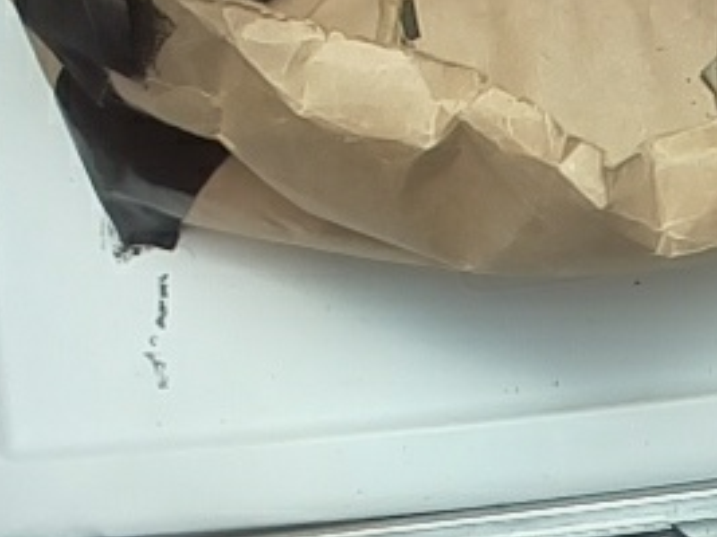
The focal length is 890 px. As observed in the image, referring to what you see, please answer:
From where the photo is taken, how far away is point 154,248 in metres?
0.297

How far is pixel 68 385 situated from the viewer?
297 millimetres

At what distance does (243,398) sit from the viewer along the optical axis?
0.288 m

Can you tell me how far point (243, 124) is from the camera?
0.194 meters

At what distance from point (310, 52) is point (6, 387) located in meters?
0.178

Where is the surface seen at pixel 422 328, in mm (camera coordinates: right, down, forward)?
(20, 19, 282)

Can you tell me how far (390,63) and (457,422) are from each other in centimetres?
13.6

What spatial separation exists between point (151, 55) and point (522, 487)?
168mm

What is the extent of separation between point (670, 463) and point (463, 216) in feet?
0.425

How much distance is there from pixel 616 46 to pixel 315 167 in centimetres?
13.8

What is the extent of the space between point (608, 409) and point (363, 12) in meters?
0.152

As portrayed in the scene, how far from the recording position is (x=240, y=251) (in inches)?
11.52

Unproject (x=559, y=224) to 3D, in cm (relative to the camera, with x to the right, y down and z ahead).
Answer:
(4.2, -0.9, 18.4)

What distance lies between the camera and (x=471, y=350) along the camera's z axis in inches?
11.01

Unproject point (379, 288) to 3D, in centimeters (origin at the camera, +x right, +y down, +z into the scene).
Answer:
(0.6, 0.6, 28.5)

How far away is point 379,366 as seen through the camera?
0.283 m

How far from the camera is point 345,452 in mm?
282

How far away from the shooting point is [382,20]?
0.293m
